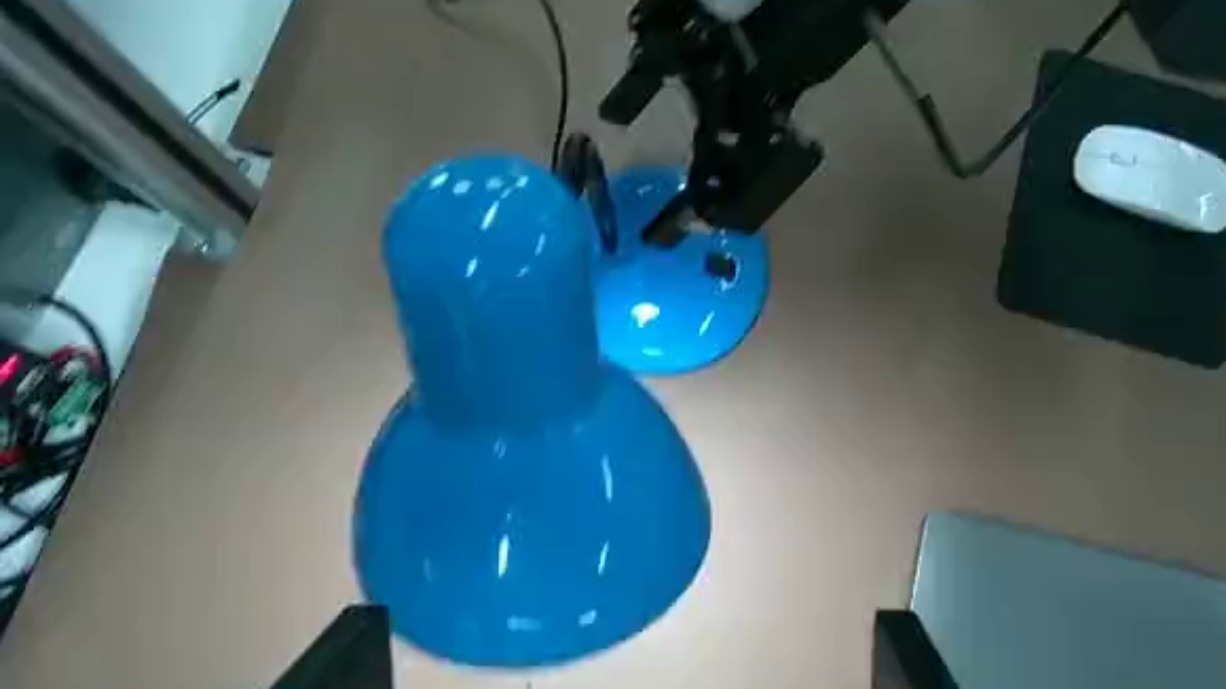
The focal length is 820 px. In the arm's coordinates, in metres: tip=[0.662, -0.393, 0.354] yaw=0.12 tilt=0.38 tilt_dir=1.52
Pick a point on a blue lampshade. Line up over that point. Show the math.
Blue lampshade: at (533, 518)
Spot straight below the gripper: (637, 603)
Gap right in the picture ≈ -0.028 m
Gap up in the picture ≈ 0.022 m
Picture right, in the arm's axes = (cos(yaw), sin(yaw)) = (cos(0.12), sin(0.12)) = (0.993, 0.120)
Picture up, in the arm's axes = (-sin(yaw), cos(yaw)) = (-0.120, 0.993)
Move = gap right * picture right + gap up * picture up = -0.028 * (0.993, 0.120) + 0.022 * (-0.120, 0.993) = (-0.030, 0.018) m
Goal = tip + move = (0.662, -0.393) + (-0.030, 0.018) = (0.632, -0.375) m
Distance to move = sqrt((-0.030)^2 + 0.018^2) = 0.035 m
Lined up already (within 0.02 m)? 0.035 >= 0.02, so no
